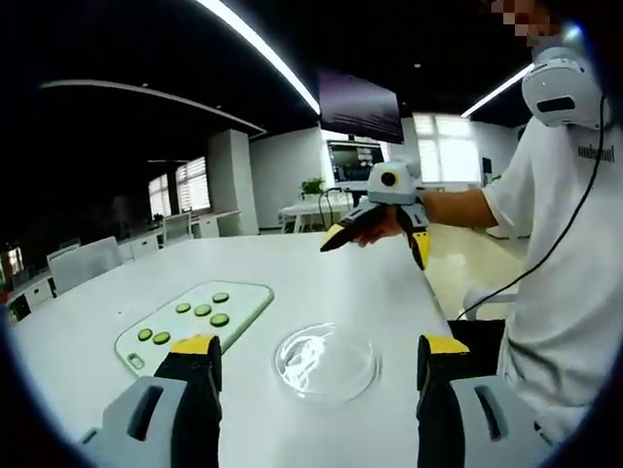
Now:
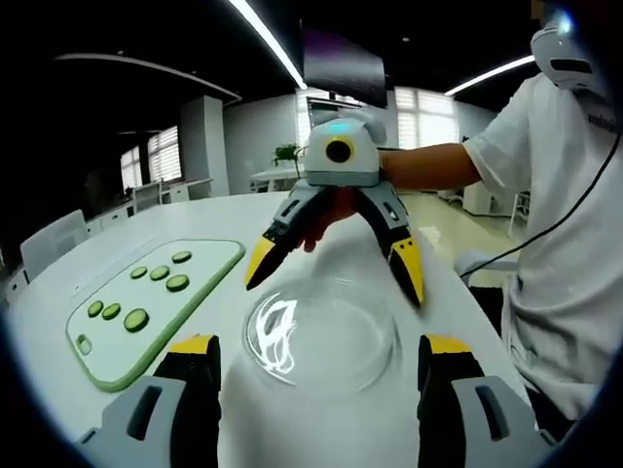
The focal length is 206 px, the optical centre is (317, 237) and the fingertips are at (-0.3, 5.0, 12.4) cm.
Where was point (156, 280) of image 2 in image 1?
[200, 316]
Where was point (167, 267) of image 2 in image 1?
[209, 306]
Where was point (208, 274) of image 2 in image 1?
[244, 314]
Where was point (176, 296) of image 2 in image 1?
[219, 331]
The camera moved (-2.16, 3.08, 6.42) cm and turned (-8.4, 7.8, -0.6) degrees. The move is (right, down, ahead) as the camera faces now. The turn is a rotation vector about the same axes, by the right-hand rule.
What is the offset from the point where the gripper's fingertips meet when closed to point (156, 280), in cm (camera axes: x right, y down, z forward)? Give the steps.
In image 1: (200, 316)
Lens distortion: too large to triangulate
Depth by eye ≈ 19.8 cm
Right of the camera ≈ -20.6 cm
Down from the camera ≈ 5.4 cm
Offset = (right, down, depth) − fingertips = (-20.6, 5.4, 19.8) − (-0.3, 5.0, 12.4) = (-20.3, 0.4, 7.4) cm
Between the fingers? no
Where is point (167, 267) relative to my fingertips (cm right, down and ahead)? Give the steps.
In image 1: (209, 306)
Lens distortion: too large to triangulate
Depth by eye ≈ 22.4 cm
Right of the camera ≈ -20.4 cm
Down from the camera ≈ 4.1 cm
Offset = (right, down, depth) − fingertips = (-20.4, 4.1, 22.4) − (-0.3, 5.0, 12.4) = (-20.1, -0.9, 10.0) cm
Between the fingers? no
